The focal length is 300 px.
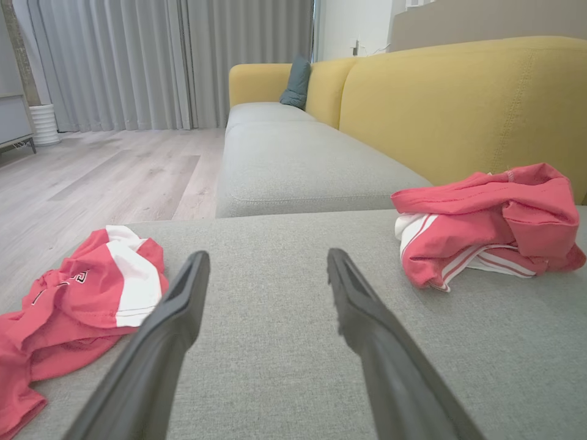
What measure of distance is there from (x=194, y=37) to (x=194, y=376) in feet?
12.35

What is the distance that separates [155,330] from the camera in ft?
0.22

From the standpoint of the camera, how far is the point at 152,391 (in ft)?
0.19

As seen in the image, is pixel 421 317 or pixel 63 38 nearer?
pixel 421 317

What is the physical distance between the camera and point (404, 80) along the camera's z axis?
1029 millimetres

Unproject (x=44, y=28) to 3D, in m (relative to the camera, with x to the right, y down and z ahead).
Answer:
(-2.592, -2.017, 2.860)

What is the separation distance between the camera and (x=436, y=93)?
860 mm

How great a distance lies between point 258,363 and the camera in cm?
23.9

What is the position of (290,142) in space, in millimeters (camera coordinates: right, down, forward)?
(-13, -272, 1062)

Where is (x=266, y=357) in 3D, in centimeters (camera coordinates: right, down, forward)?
(-2.2, 11.6, 24.4)

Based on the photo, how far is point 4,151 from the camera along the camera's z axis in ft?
7.90

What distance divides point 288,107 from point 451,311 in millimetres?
2216

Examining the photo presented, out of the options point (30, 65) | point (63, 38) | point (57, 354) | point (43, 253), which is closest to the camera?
point (57, 354)

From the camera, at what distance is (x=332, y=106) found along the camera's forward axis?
1.75m

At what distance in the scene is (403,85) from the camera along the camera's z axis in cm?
102.4

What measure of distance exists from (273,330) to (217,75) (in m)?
3.67

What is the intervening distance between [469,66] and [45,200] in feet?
6.27

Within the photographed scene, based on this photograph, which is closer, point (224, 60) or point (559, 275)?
point (559, 275)

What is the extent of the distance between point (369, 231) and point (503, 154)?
44.5cm

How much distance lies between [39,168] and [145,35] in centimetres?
195.4

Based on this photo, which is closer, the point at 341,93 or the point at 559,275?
the point at 559,275

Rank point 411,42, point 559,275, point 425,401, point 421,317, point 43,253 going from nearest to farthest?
point 425,401, point 421,317, point 559,275, point 43,253, point 411,42

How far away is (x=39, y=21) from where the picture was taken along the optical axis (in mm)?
2825
